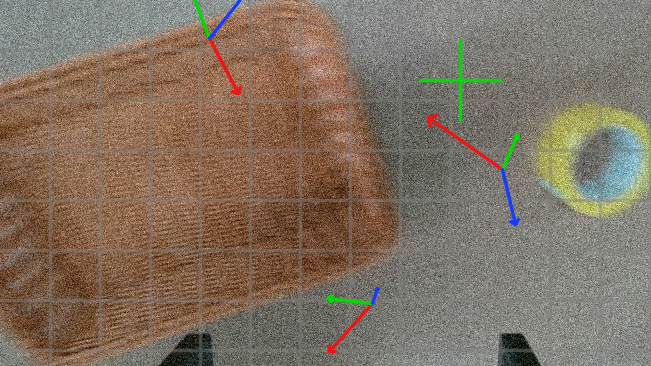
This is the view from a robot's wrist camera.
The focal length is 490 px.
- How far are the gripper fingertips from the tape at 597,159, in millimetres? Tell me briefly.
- My estimate: 407 millimetres.
